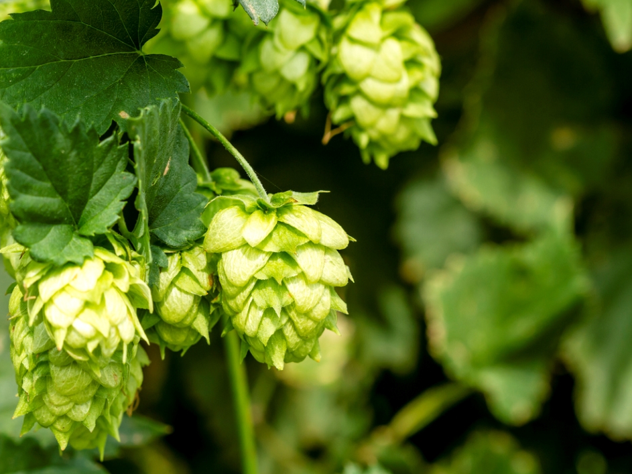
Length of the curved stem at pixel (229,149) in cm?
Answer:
2.5
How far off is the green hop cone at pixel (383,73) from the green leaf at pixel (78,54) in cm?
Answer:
6.8
